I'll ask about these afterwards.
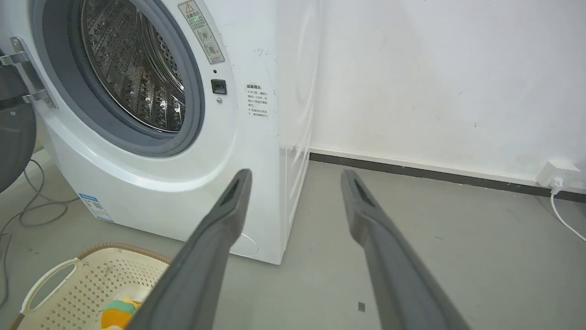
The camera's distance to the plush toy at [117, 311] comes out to 17.3 inches.
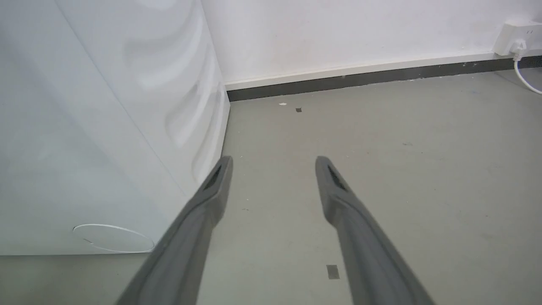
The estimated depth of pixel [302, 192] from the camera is 17.5 inches.
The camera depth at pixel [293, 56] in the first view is 14.6 inches.
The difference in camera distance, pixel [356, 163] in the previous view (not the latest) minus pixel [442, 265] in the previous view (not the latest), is 12.5 inches.
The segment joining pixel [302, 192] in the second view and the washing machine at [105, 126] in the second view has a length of 14.2 inches.
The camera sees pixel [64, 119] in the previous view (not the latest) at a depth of 19.0 inches.
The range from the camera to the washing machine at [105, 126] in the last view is 7.1 inches.
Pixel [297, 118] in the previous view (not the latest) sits 19.8 inches from the camera.
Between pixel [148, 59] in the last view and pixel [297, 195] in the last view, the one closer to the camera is pixel [148, 59] in the last view.
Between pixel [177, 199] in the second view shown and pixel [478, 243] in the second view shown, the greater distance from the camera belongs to pixel [478, 243] in the second view shown.
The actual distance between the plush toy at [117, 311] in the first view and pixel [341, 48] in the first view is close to 35.3 inches.
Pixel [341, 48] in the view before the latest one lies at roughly 28.5 inches from the camera.
